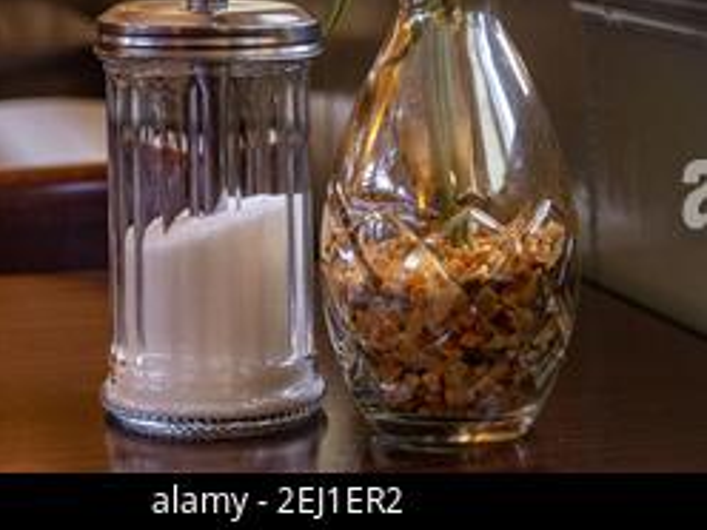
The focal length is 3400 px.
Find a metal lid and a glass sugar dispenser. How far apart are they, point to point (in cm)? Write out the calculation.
Metal lid: pixel (209, 29), depth ~ 111.7 cm
Glass sugar dispenser: pixel (212, 206), depth ~ 113.5 cm
Gap across the image ~ 6.0 cm
Depth gap = 113.5 - 111.7 = 1.8 cm
Distance = sqrt(gap across the image**2 + depth gap**2) = sqrt(6.0**2 + 1.8**2) = 6.3 cm
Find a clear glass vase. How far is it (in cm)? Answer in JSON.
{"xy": [449, 217], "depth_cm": 107.7}
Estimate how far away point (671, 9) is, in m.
1.238
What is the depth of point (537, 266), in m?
1.075
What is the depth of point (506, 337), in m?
1.069
